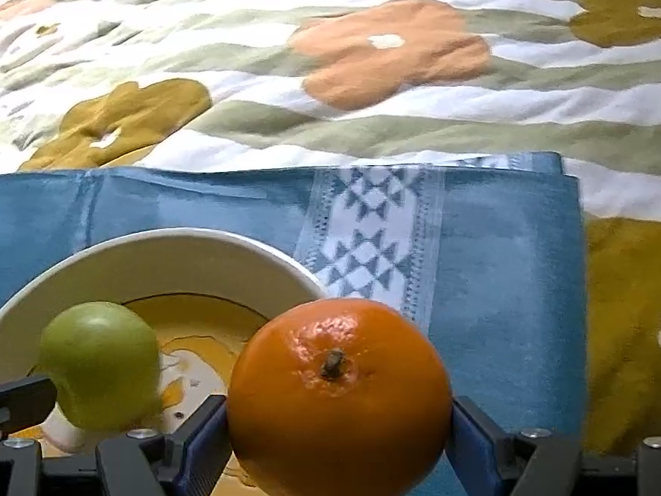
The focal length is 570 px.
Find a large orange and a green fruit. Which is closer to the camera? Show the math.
Large orange: at (336, 403), depth ≈ 11.6 cm
Green fruit: at (100, 362), depth ≈ 20.6 cm
Depths: 11.6 < 20.6
Closer to the camera: large orange
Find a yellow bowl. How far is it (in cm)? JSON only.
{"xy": [206, 290], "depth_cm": 26.2}
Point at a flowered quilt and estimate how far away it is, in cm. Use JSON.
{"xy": [404, 42], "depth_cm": 73.3}
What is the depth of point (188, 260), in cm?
25.9
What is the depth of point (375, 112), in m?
0.669
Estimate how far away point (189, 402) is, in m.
0.235
